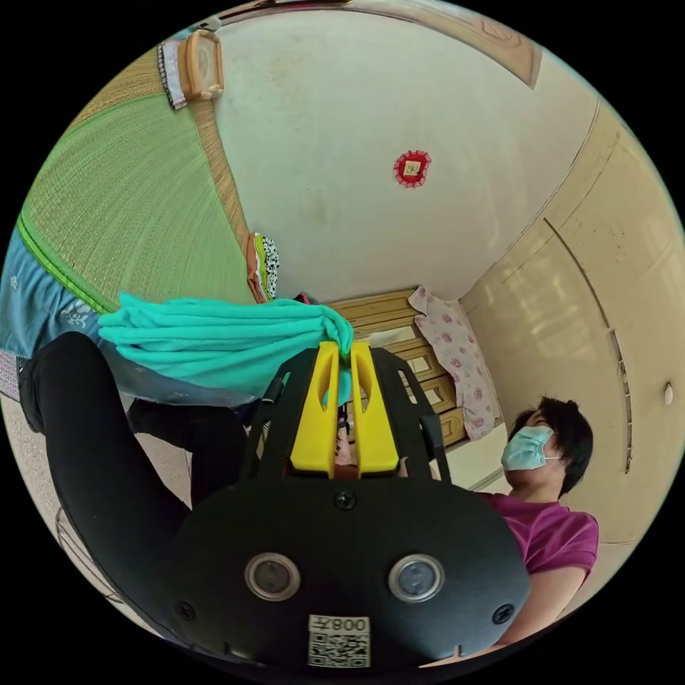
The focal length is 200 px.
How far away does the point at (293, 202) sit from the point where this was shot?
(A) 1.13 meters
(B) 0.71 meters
(A)
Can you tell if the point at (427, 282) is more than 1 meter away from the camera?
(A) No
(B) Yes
(B)
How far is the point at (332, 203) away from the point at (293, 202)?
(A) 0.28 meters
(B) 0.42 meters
(A)
